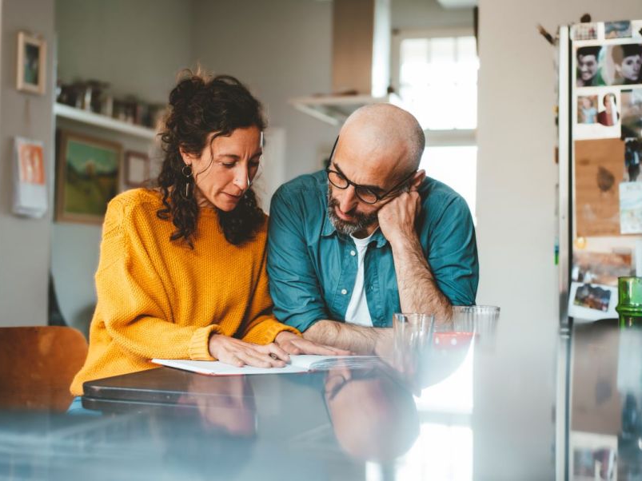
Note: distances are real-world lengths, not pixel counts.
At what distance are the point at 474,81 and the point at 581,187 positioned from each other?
437 cm

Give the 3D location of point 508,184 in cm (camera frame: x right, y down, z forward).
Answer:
(77, -23, 320)

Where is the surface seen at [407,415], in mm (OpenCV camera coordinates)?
(76, 153, 681)

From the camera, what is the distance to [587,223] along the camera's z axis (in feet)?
8.60

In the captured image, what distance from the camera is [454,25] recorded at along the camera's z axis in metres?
6.73

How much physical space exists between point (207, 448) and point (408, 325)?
691 mm

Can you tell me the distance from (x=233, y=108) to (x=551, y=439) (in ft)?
4.38

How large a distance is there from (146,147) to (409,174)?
4.73 metres

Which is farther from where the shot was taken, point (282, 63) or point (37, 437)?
point (282, 63)

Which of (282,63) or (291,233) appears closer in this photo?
(291,233)

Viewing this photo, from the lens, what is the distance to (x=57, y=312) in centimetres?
446

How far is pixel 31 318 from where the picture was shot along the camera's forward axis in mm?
3934

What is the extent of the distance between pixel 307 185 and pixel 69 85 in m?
3.80

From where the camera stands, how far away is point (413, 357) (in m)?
1.11

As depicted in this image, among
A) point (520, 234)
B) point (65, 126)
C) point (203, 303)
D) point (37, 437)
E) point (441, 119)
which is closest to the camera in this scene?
point (37, 437)

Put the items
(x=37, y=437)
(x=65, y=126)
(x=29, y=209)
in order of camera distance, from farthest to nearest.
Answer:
(x=65, y=126) → (x=29, y=209) → (x=37, y=437)

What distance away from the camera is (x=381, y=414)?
0.69m

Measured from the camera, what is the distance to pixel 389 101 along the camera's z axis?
5044mm

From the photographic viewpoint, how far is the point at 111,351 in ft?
5.45

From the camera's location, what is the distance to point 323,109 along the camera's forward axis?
510 centimetres

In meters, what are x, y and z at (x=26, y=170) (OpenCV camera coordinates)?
(-1.45, -0.34, 3.81)

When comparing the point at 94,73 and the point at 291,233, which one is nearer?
the point at 291,233

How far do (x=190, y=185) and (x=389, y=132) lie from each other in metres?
0.51
